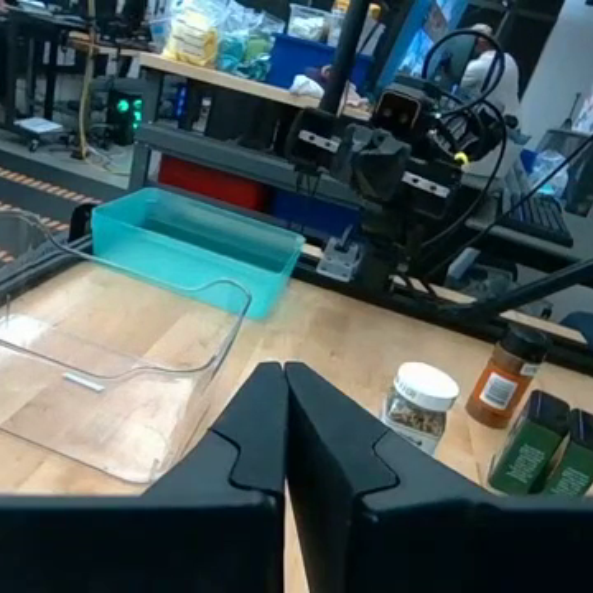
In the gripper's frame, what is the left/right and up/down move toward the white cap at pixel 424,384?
Right: 0.135 m, down: 0.138 m.
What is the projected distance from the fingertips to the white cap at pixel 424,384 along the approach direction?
Approx. 0.256 m.
